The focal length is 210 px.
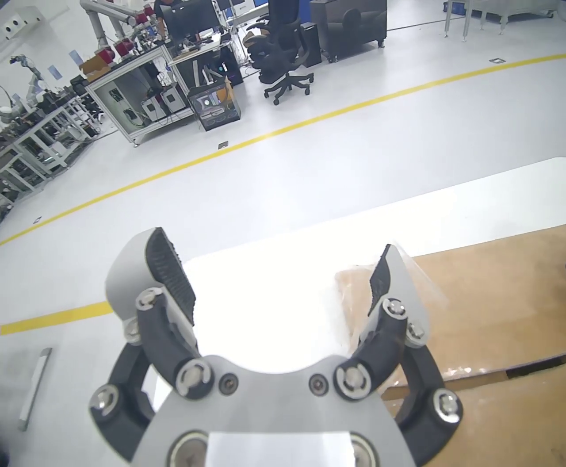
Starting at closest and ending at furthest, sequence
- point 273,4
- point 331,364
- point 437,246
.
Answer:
point 331,364 → point 437,246 → point 273,4

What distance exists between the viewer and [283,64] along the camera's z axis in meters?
2.25

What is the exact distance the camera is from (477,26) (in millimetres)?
2563

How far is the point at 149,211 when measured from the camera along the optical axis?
6.388ft

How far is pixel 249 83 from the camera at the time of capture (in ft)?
10.88

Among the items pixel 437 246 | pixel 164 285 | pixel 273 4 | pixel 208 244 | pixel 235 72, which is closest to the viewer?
pixel 164 285

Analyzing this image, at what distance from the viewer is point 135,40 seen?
2.92 meters

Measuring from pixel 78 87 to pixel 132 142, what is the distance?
9.708 feet

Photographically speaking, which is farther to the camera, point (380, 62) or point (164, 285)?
point (380, 62)

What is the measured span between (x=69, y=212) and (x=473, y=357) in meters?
3.62

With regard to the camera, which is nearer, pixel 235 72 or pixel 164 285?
pixel 164 285

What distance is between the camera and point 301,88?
2.47 m

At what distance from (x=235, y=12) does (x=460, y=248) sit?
248.17 inches

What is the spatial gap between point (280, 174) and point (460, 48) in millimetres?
2836

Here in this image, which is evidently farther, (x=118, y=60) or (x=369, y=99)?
(x=118, y=60)

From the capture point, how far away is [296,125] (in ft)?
6.84

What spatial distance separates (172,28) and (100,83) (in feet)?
3.67

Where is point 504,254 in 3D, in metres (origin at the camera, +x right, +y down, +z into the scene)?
(0.246, 0.020, 0.209)

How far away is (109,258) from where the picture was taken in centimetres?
171.4

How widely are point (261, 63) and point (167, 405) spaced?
3.08m

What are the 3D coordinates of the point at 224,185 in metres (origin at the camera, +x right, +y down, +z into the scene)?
(-0.435, -0.434, 1.828)

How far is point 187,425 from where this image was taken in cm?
5.3

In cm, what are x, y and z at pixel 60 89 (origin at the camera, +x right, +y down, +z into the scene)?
(-480.9, -329.6, 423.5)
